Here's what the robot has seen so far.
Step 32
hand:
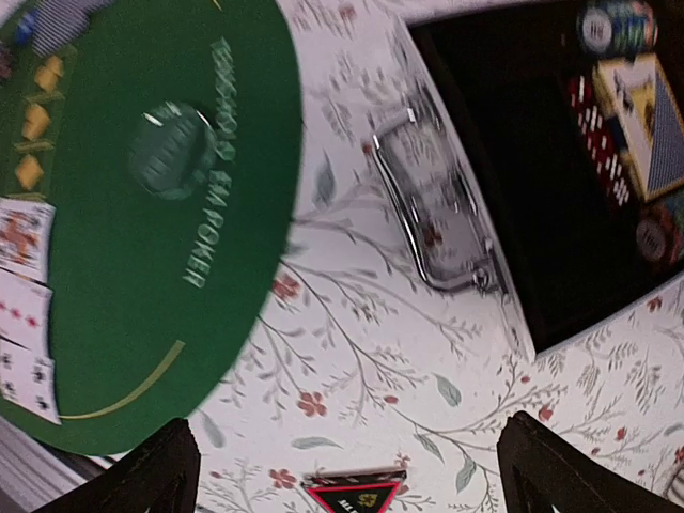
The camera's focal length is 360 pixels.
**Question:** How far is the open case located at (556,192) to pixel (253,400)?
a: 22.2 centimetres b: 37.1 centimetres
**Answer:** a

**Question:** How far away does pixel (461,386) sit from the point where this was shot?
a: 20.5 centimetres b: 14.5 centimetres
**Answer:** a

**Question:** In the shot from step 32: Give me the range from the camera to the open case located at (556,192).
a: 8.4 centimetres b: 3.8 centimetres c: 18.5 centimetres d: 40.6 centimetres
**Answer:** c

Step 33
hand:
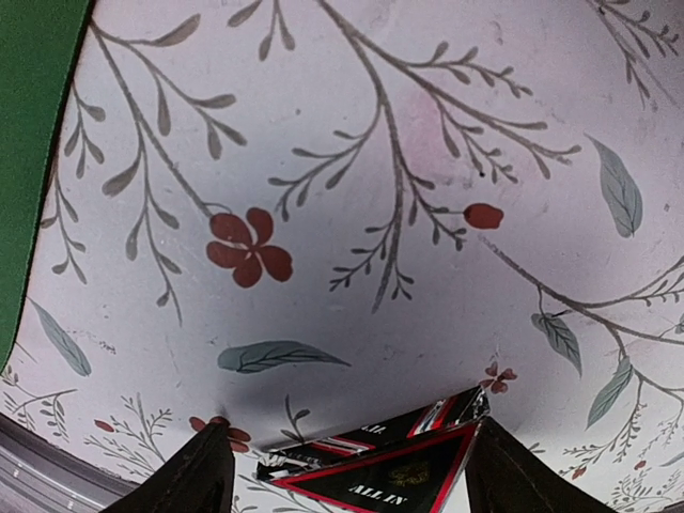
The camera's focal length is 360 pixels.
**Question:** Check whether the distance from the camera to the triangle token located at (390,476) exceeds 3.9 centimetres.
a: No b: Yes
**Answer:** b

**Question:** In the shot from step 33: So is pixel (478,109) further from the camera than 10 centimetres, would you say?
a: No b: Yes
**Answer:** a

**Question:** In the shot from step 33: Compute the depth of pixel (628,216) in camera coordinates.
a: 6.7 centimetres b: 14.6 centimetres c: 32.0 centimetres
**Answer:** a

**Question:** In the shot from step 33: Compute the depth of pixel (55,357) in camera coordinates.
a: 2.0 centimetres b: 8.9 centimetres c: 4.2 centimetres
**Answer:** b

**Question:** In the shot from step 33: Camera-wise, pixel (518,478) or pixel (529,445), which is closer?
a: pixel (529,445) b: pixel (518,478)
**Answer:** b

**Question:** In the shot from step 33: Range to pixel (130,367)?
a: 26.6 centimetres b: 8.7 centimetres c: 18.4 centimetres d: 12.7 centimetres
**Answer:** b

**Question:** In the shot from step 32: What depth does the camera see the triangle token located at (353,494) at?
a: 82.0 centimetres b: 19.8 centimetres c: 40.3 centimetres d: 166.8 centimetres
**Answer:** b

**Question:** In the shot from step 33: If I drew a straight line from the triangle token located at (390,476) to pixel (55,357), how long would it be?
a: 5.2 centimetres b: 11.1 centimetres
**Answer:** b

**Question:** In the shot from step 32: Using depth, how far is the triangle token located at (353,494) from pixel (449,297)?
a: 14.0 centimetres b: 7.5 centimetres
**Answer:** a

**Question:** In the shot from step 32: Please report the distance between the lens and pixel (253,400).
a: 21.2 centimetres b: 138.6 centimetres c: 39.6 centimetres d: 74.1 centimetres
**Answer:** a

